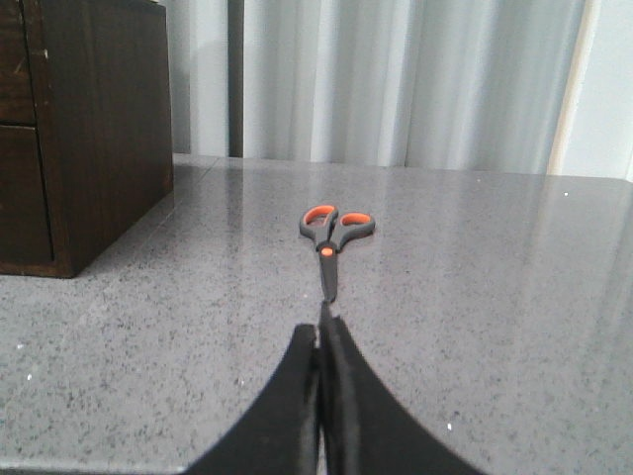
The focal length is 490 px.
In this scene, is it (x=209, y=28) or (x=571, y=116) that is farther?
(x=571, y=116)

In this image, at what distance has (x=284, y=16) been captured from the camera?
716mm

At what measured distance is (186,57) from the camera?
2.403ft

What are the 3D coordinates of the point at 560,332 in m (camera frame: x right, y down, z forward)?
(0.173, 0.075, 0.345)

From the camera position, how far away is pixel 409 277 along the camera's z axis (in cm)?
41.3

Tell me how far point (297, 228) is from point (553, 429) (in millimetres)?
310

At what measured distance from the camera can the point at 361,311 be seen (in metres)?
0.355

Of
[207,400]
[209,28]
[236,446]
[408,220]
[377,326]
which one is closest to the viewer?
[236,446]

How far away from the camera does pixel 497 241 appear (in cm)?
50.5

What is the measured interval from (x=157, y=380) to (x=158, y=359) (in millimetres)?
19

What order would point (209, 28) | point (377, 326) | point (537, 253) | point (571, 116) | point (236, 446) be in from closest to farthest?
point (236, 446) < point (377, 326) < point (537, 253) < point (209, 28) < point (571, 116)

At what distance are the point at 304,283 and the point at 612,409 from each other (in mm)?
218

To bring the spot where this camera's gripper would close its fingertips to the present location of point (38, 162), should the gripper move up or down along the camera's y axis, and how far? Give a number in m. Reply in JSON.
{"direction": "up", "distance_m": 0.075}

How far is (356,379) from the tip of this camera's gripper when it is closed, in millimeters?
32

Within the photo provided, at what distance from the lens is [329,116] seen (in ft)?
2.500

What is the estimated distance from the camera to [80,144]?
368mm

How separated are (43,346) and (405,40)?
61.9cm

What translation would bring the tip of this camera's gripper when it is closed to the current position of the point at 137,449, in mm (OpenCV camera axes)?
(-84, 71, 109)

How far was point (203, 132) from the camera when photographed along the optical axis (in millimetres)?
775

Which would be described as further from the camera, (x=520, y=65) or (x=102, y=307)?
(x=520, y=65)

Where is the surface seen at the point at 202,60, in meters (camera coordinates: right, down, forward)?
(-0.166, -0.247, 0.733)

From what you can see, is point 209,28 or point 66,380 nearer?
point 66,380

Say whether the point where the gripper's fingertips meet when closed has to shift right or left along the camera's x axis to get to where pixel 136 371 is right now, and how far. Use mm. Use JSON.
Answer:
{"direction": "left", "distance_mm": 103}

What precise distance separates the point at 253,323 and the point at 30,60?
8.79 inches

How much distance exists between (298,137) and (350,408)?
0.728 m

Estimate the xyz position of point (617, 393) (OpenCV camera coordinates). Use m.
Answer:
(0.177, 0.097, 0.285)

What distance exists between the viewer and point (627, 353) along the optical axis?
12.76 inches
